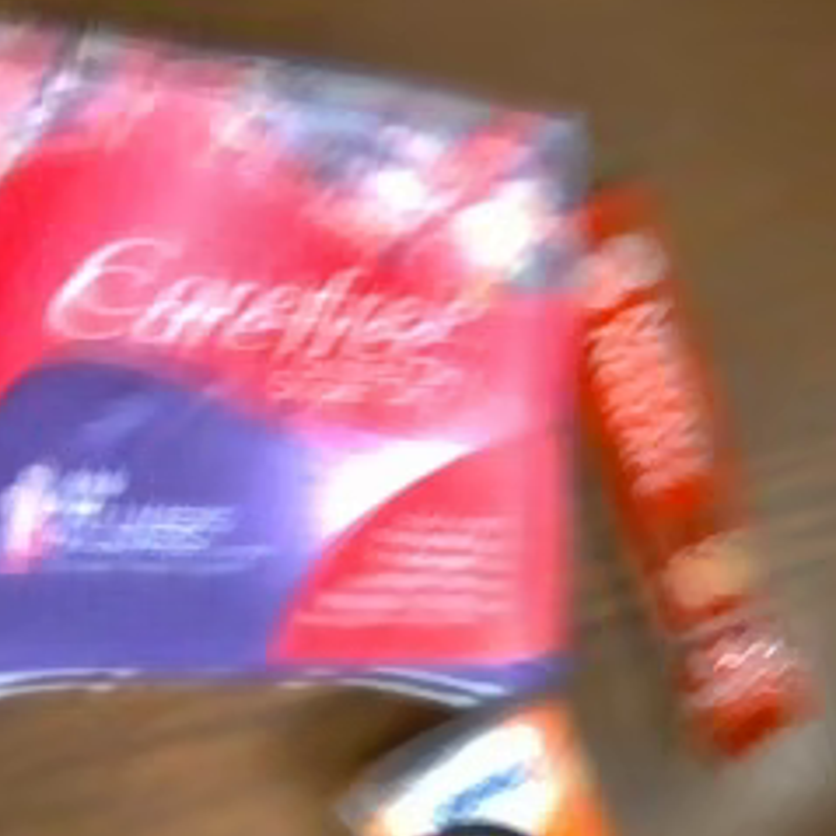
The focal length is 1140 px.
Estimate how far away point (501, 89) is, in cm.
29.7
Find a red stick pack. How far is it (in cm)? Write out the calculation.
Pixel: (648, 397)
Edges: (588, 217), (762, 738)
Size in pixels = √((762 − 588)² + (738 − 217)²) = 549 px
Actual size ≈ 15.2 cm
Distance from the camera = focal length × actual size ÷ size in pixels = 1140 × 15.2 ÷ 549 = 31.6 cm
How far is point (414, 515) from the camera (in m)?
0.232
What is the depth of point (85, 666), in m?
0.213
